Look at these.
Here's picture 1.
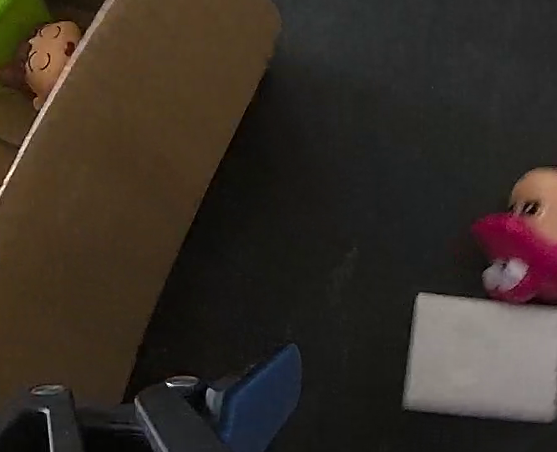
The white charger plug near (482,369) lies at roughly 184 mm from the camera.
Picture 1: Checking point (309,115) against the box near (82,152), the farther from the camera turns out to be point (309,115).
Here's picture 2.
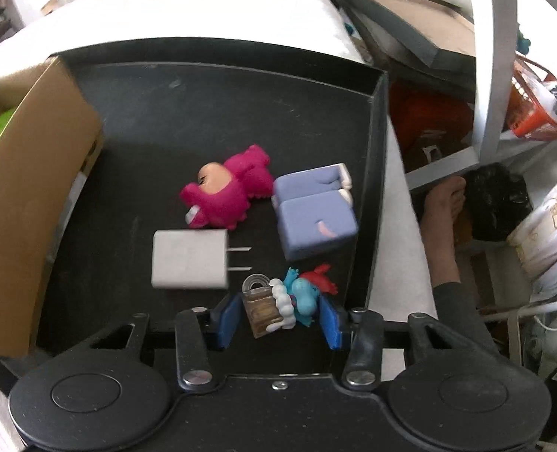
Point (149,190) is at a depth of 186 mm.
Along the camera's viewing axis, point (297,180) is 148 mm out.
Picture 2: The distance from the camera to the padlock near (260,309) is 137 mm.
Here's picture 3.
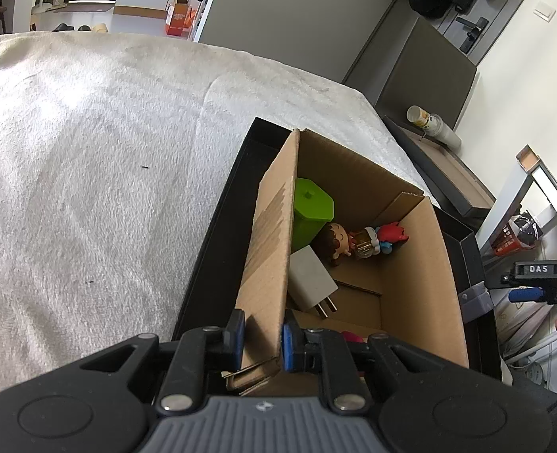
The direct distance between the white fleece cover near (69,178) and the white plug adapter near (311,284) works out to 232 mm.
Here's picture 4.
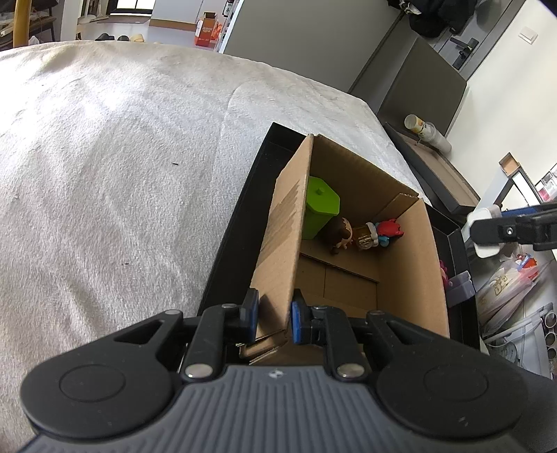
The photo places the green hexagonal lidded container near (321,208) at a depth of 231 mm.
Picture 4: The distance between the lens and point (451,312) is 321 mm.
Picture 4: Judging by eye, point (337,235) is 261 mm from the camera.
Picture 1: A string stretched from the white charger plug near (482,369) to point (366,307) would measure 43 mm.
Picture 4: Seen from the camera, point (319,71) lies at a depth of 1264 mm.
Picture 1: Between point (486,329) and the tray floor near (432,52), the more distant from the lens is the tray floor near (432,52).
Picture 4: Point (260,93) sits 452 mm from the camera.
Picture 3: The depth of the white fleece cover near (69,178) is 220 mm.
